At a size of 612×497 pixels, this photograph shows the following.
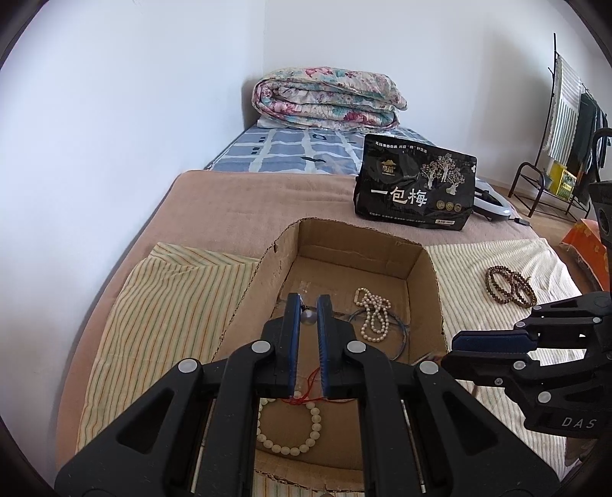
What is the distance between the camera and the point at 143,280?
0.258m

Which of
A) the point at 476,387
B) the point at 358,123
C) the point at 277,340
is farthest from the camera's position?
the point at 358,123

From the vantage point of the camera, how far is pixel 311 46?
1099 mm

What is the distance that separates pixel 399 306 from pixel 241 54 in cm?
108.9

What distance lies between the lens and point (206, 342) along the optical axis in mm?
208

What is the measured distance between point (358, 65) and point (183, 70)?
1242mm

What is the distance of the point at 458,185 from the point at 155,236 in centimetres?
54.7

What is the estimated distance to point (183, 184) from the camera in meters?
0.456

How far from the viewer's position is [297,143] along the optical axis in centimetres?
81.4

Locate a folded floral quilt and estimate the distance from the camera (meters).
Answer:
[325,99], 0.951 meters

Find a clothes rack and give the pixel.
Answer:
(566,115)

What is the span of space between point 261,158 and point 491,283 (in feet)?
2.191

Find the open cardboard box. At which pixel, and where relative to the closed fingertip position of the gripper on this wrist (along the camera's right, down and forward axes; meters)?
(428,269), offset (0.135, -0.003, 0.106)

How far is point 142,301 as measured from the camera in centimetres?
23.2

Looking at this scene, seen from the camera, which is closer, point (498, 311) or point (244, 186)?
point (498, 311)

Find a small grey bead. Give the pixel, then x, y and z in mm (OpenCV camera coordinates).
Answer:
(308,316), at (2, 80, 242)

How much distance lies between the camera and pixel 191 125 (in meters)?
0.509

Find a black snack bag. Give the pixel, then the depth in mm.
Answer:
[415, 189], 385 mm

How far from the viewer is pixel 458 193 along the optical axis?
1.225ft

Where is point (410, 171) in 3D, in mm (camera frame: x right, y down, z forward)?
(182, -122, 376)

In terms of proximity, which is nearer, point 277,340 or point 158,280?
point 277,340

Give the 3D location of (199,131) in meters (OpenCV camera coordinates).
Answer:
(-0.301, -0.306, 0.559)
